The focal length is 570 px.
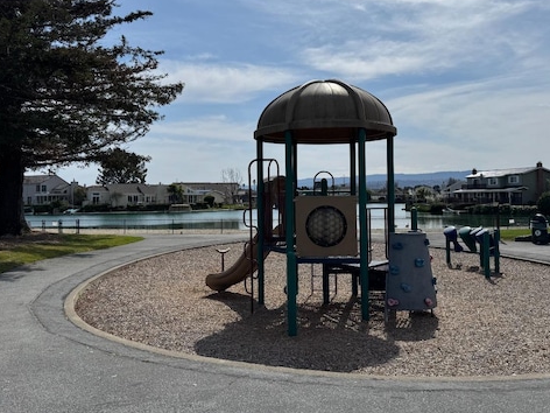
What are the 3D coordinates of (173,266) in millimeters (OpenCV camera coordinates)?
(-2966, 1741, 16606)

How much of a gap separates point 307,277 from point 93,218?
42658 mm

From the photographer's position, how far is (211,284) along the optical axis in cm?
1188

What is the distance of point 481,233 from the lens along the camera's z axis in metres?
14.9

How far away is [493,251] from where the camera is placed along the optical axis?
15466 mm

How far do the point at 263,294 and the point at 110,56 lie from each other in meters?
13.7

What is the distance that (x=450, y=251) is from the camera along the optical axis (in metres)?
18.5

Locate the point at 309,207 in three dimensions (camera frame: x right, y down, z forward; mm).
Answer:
(558, 7, 9222)

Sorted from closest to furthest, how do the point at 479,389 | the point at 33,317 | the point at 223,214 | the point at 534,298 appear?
1. the point at 479,389
2. the point at 33,317
3. the point at 534,298
4. the point at 223,214

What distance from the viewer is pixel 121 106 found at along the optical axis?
71.9 feet

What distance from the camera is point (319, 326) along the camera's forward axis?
357 inches

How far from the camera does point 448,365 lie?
22.3 feet

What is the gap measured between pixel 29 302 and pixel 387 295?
617 centimetres

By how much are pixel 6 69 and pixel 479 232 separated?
1442 cm

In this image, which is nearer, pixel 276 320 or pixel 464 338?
pixel 464 338

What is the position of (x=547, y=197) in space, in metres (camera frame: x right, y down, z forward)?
(28.81, -0.94, 60.17)

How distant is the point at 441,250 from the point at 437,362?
13.9 metres

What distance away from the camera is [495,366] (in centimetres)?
668

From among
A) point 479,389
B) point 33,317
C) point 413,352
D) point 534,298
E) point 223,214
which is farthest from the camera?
point 223,214

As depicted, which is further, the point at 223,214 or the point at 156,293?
the point at 223,214

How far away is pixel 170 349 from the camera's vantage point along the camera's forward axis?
301 inches

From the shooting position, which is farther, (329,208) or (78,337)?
(329,208)

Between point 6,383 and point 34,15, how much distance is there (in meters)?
14.5
